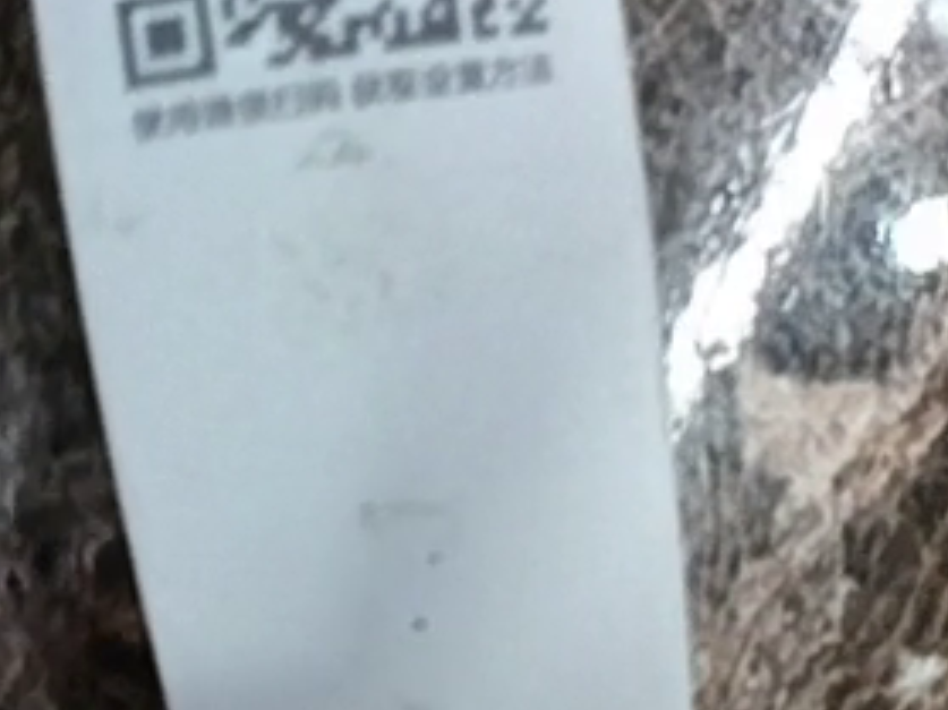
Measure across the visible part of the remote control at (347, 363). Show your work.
True span: about 3.4 cm
Opposite edges: (100, 397), (655, 321)
Span in the image = sqrt((655 - 100)^2 + (397 - 321)^2) = 560 px
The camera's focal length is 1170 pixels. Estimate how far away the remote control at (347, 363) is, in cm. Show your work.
Distance from the camera = focal length * true span / span in the image = 1170 * 3.4 / 560 = 7.1 cm
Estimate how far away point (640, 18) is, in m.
0.089
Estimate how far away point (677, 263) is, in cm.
9.3
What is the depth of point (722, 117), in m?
0.091
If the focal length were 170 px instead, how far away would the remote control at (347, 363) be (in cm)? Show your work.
Distance from the camera = focal length * true span / span in the image = 170 * 3.4 / 560 = 1.0 cm
